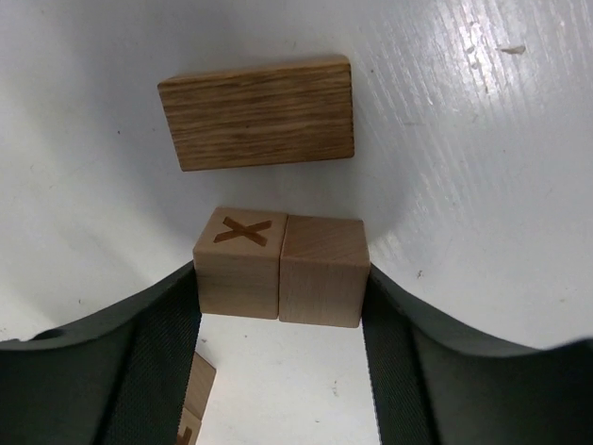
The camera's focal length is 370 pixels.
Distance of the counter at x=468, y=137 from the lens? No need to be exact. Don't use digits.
thirteen centimetres

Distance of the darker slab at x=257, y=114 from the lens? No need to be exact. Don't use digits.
eleven centimetres

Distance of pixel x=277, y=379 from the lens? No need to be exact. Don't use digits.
twenty centimetres

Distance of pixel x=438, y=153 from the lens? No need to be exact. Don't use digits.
thirteen centimetres

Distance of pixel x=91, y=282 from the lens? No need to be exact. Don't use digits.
eighteen centimetres

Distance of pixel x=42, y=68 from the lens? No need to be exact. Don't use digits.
thirteen centimetres

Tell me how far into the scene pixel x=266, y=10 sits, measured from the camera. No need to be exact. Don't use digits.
eleven centimetres

